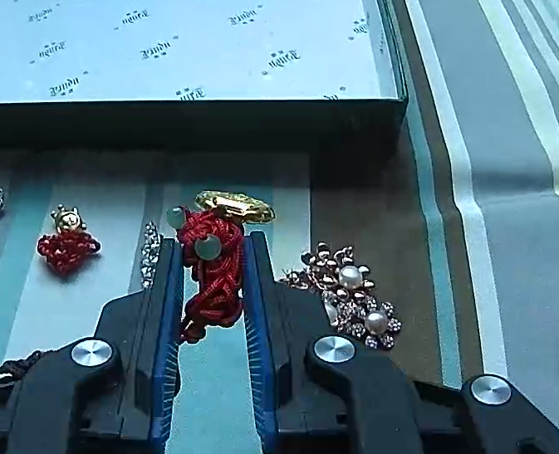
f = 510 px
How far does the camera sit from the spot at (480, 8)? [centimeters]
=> Roughly 30.6 centimeters from the viewpoint.
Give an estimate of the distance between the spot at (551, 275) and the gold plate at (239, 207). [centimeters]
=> Estimated: 15.1 centimeters.
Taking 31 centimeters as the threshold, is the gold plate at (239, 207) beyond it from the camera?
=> No.
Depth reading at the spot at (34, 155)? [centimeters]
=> The camera is 24.4 centimeters from the spot at (34, 155).
